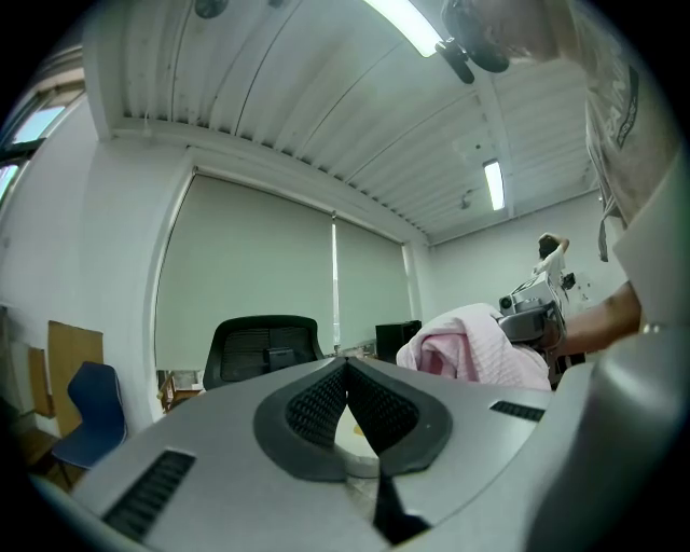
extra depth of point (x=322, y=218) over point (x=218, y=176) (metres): 0.83
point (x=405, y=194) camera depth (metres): 2.37
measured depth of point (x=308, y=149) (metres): 1.56
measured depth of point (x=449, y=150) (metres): 1.50
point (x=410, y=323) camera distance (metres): 1.84
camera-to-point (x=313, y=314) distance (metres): 1.75
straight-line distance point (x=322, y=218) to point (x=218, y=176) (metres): 1.36
